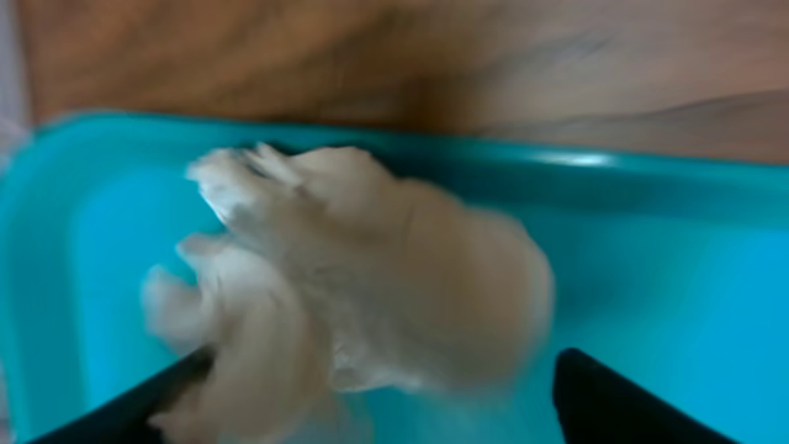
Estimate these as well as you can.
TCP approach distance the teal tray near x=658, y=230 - 1.8 cm
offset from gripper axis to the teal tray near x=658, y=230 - right by 6.7 cm and up by 2.7 cm
